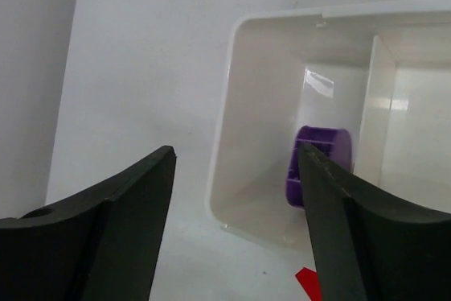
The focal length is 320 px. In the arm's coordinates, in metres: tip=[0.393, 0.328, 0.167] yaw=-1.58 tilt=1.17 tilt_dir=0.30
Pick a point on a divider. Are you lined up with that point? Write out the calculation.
Divider: pixel (377, 103)
Where the gripper would land if lowered straight down: (340, 159)
Error right in the picture ≈ 0.044 m
Error up in the picture ≈ 0.031 m
Picture right, in the arm's axes = (cos(yaw), sin(yaw)) = (cos(-1.58), sin(-1.58)) = (-0.009, -1.000)
Picture up, in the arm's axes = (-sin(yaw), cos(yaw)) = (1.000, -0.009)
Move = error right × picture right + error up × picture up = 0.044 × (-0.009, -1.000) + 0.031 × (1.000, -0.009) = (0.031, -0.044) m
New position = tip + move = (0.393, 0.328) + (0.031, -0.044) = (0.424, 0.284) m
Length of the move = √(0.031² + (-0.044)²) = 0.054 m
Lined up (within 0.02 m)? 0.054 ≥ 0.02, so no
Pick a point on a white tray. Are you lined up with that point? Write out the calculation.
White tray: pixel (403, 73)
Where the gripper would land if lowered straight down: (340, 159)
Error right in the picture ≈ 0.054 m
Error up in the picture ≈ 0.060 m
Picture right, in the arm's axes = (cos(yaw), sin(yaw)) = (cos(-1.58), sin(-1.58)) = (-0.009, -1.000)
Picture up, in the arm's axes = (-sin(yaw), cos(yaw)) = (1.000, -0.009)
Move = error right × picture right + error up × picture up = 0.054 × (-0.009, -1.000) + 0.060 × (1.000, -0.009) = (0.060, -0.055) m
New position = tip + move = (0.393, 0.328) + (0.060, -0.055) = (0.453, 0.273) m
Length of the move = √(0.060² + (-0.055)²) = 0.081 m
Lined up (within 0.02 m)? 0.081 ≥ 0.02, so no
